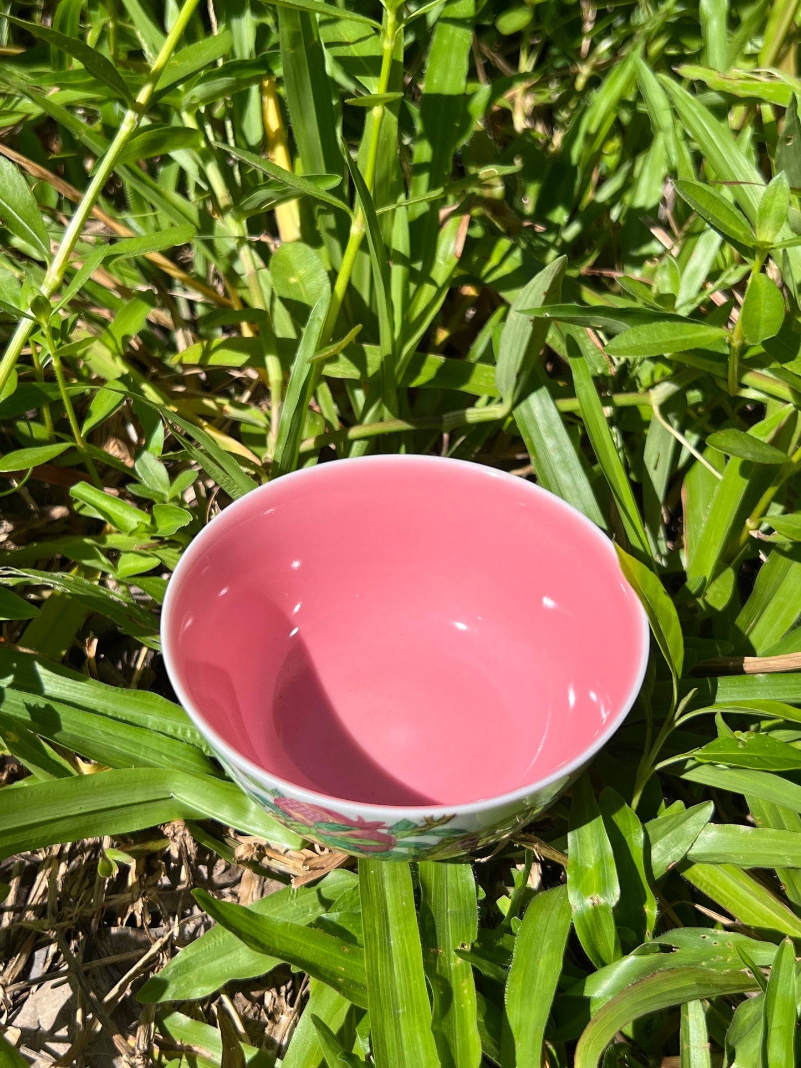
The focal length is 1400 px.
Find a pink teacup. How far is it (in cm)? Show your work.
Position in the image: (405, 648)
Opposite edges: (166, 640), (644, 661)
Size in the image = sqrt((644 - 166)^2 + (661 - 640)^2) = 478 px
Actual size: about 9.6 cm
Distance from the camera = focal length * actual size / size in the image = 1400 * 9.6 / 478 = 28.1 cm
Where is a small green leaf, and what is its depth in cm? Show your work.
Position in the image: (591, 877)
Opposite edges: (582, 776), (601, 965)
Size in the image = sqrt((601 - 582)^2 + (965 - 776)^2) = 190 px
Actual size: about 3.3 cm
Distance from the camera = focal length * actual size / size in the image = 1400 * 3.3 / 190 = 24.3 cm
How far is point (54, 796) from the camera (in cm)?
25.0
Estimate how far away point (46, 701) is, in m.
0.264
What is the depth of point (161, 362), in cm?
32.4
